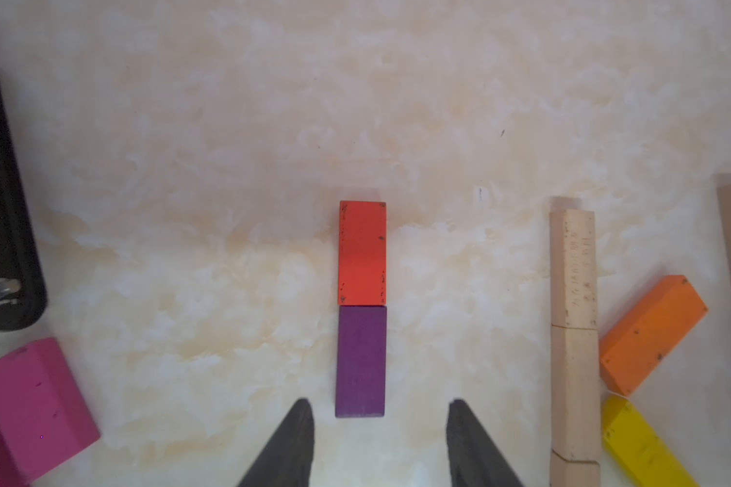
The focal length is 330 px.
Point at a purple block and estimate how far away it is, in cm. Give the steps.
Pixel: (362, 321)
Opposite edges: (337, 361), (385, 362)
Span in pixels = sqrt((385 - 337)**2 + (362 - 361)**2) = 48 px
Physical span ~ 2.9 cm
Depth = focal length * physical span / span in pixels = 330 * 2.9 / 48 = 19.9 cm
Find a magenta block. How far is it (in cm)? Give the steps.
Pixel: (39, 408)
Opposite edges: (12, 351), (63, 461)
Span in pixels = sqrt((63 - 12)**2 + (461 - 351)**2) = 121 px
Physical span ~ 6.0 cm
Depth = focal length * physical span / span in pixels = 330 * 6.0 / 121 = 16.4 cm
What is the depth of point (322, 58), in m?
0.230
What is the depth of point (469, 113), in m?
0.240
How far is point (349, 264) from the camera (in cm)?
20.0
